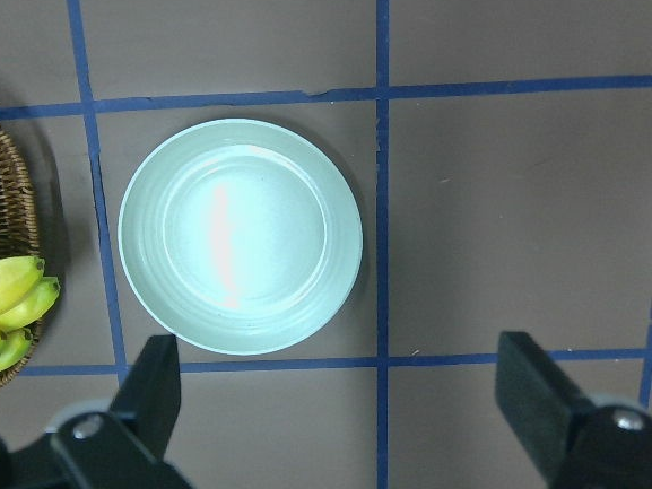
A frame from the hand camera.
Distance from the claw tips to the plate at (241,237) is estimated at 29.3 cm.
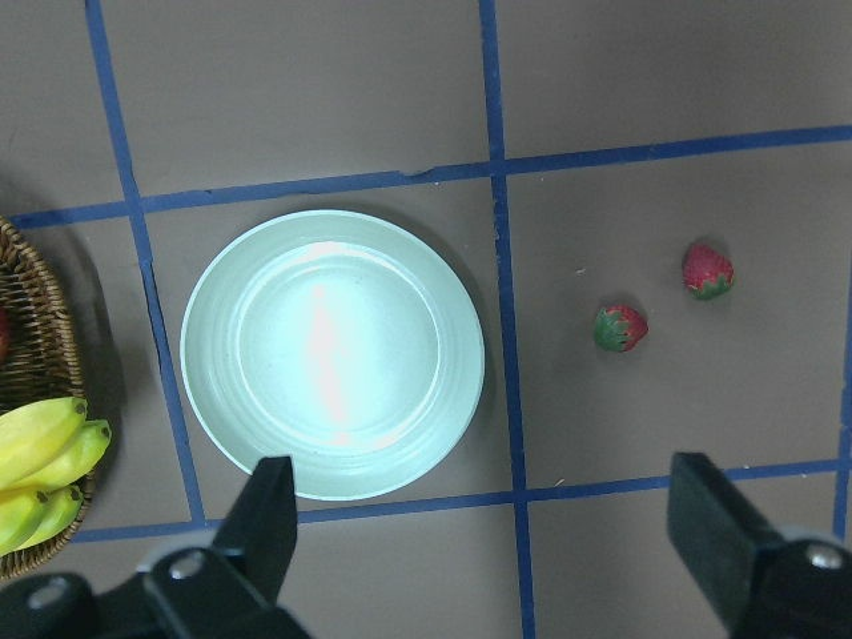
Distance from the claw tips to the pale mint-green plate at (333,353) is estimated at 27.8 cm.
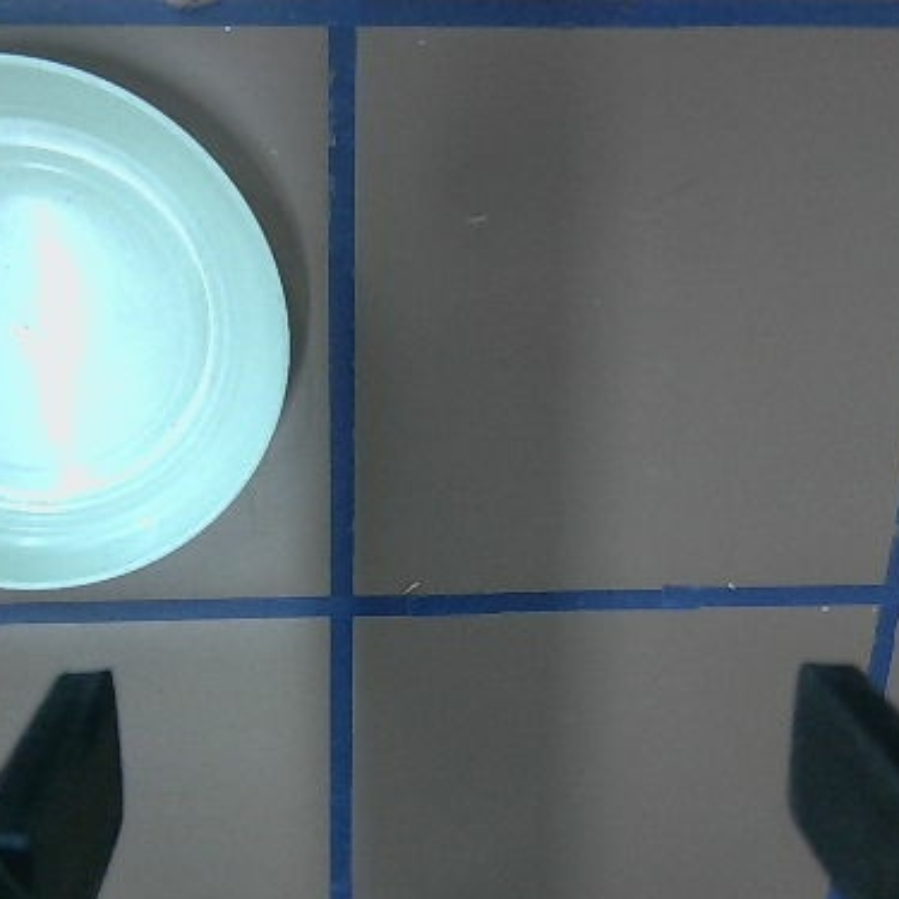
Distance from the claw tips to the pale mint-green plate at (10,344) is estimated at 30.9 cm.
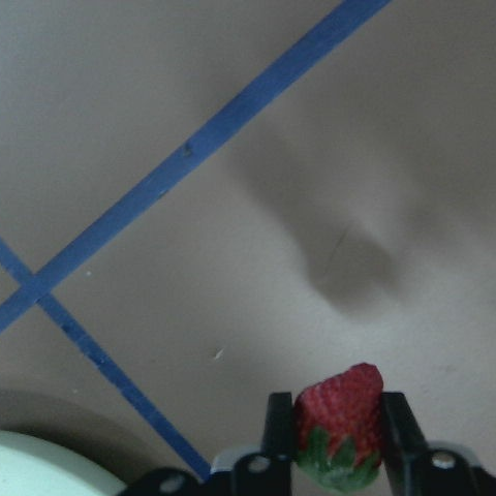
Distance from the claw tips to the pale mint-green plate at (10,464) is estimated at 18.4 cm.
